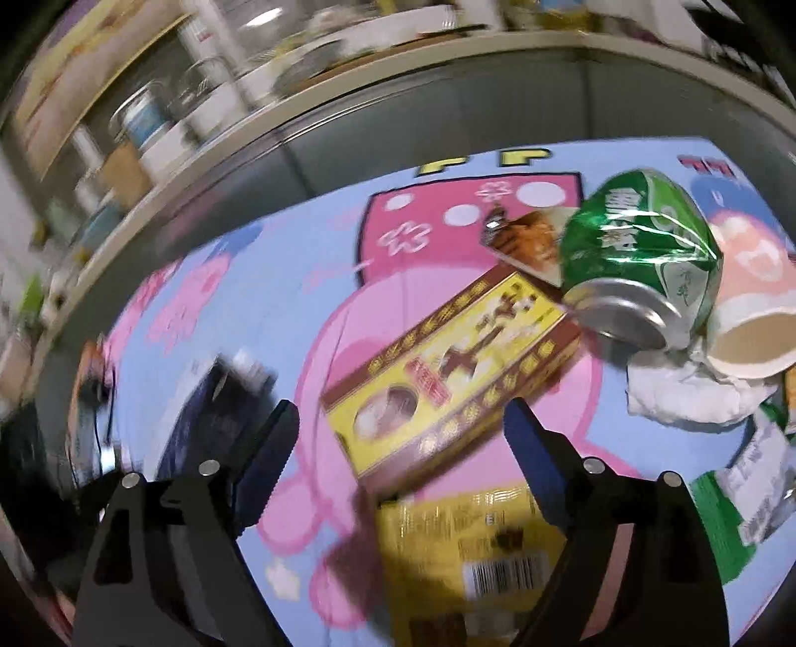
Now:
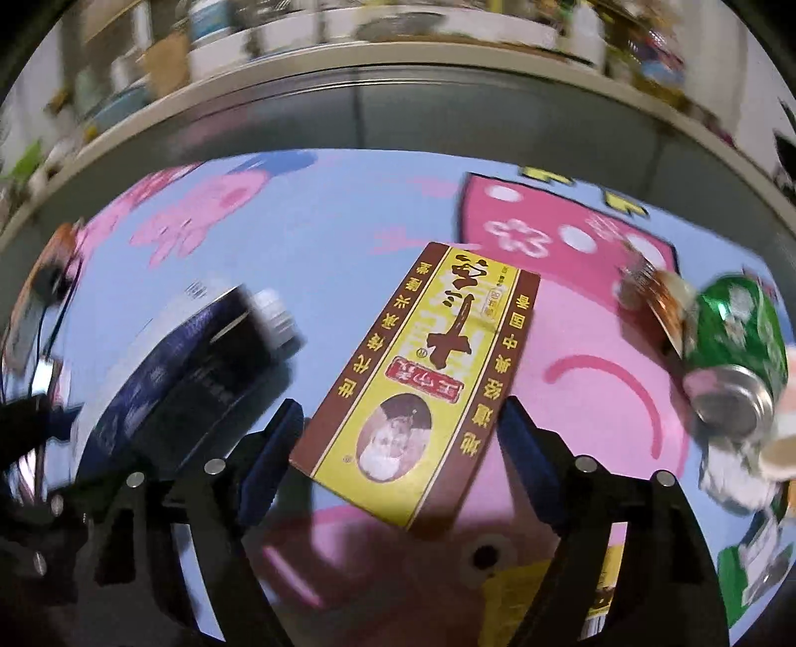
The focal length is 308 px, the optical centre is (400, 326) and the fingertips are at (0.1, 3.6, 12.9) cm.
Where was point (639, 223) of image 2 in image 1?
[537, 168]
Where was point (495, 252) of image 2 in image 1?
[382, 262]
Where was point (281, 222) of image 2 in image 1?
[243, 293]
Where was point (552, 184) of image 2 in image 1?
[446, 171]
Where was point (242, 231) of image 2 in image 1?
[220, 309]
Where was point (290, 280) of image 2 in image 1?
[257, 334]
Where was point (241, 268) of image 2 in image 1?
[224, 337]
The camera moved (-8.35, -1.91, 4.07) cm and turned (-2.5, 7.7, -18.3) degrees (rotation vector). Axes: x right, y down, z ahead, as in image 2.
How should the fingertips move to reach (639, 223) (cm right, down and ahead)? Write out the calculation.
Same point in image 1: (537, 168)
Lens distortion: too large to triangulate
Depth ≈ 20.6 cm
Right of the camera ≈ 21.8 cm
Down from the camera ≈ -9.4 cm
From the fingertips = (right, down, depth) − fingertips = (21.8, -9.4, 20.6) − (0.1, 3.6, 12.9) = (21.7, -13.0, 7.7) cm
Is that point where the fingertips would close? no
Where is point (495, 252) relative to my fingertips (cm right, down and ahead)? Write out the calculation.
Same point in image 1: (382, 262)
Lens distortion: small
With the camera's turn undone = (382, 262) rotated by (2.5, -7.7, 18.3) degrees = (364, 238)
Shift in x = 364 − 495 = -131 px
Pixels from centre = 364 − 400 = -36 px
Depth = (focal length × move right − pixels from centre × move ahead) / shift = (308 × (-8.35) − (-36) × 4.07) / (-131) = (-2571.8 − (-146.52)) / (-131) = -2425.28 / (-131) = 18.5 cm
Right of the camera ≈ 6.0 cm
Down from the camera ≈ -4.7 cm
From the fingertips = (right, down, depth) − fingertips = (6.0, -4.7, 18.5) − (0.1, 3.6, 12.9) = (5.9, -8.3, 5.6) cm
Is that point where the fingertips would close? no
